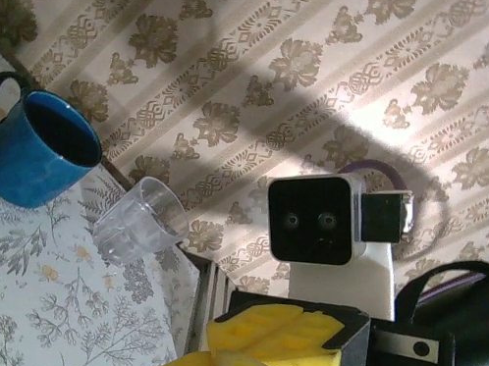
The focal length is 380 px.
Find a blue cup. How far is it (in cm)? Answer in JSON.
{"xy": [42, 146], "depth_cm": 32.6}
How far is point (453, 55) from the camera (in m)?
0.491
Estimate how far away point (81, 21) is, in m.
0.510
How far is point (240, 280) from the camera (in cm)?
69.7
